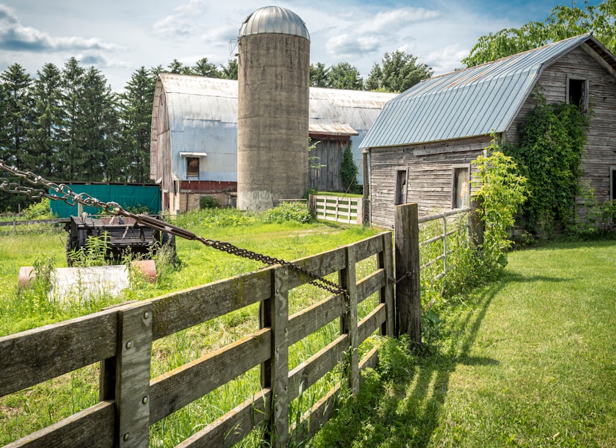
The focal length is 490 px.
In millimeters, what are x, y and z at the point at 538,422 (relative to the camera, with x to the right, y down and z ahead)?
(1960, 1687, 4266)

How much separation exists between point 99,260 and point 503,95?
13584mm

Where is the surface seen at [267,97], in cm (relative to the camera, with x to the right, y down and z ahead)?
(-206, -632, 2421)

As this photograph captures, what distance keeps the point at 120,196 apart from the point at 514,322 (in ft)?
115

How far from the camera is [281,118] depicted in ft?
79.9

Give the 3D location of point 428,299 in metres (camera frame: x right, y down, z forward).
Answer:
(1.78, 1.11, 7.33)

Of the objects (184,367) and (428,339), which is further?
(428,339)

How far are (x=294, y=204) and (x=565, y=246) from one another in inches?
488

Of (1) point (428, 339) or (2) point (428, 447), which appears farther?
(1) point (428, 339)

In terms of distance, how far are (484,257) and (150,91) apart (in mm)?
47505

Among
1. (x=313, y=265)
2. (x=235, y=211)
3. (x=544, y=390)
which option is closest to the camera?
(x=313, y=265)

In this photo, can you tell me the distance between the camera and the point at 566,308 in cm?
775

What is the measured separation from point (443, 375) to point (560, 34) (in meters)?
29.3

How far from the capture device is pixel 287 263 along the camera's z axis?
342 cm

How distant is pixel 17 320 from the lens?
7.07m

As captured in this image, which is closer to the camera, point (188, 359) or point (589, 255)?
point (188, 359)

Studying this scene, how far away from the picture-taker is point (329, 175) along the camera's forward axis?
32.8 meters

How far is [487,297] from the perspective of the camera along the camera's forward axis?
338 inches

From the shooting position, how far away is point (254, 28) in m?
24.5

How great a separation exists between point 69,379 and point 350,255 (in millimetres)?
3517

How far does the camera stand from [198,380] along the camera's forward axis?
2545mm

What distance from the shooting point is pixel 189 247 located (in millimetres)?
16032

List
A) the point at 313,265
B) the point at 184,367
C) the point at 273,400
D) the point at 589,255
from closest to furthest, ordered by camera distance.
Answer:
the point at 184,367
the point at 273,400
the point at 313,265
the point at 589,255
